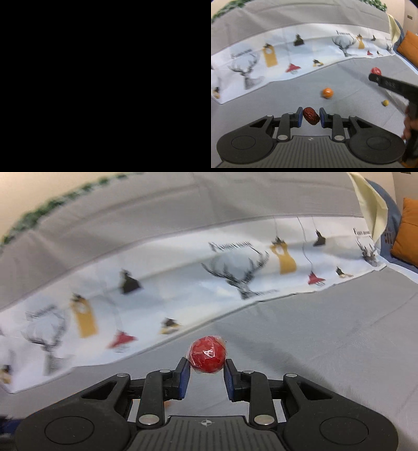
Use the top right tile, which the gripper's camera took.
7 centimetres of clearance, enough for the small orange fruit seen at <327, 93>?
Yes
Please give distance of the dark red wrinkled date seen at <311, 115> from the red fruit seen at <375, 71>. Measure in centimetres. Round it. Say it as you would aloud.
Twenty centimetres
how far the small orange fruit seen at <327, 93> from the small yellow fruit seen at <385, 102>
Measure in centimetres. Round it. Say it as you would aloud.
Twenty-six centimetres
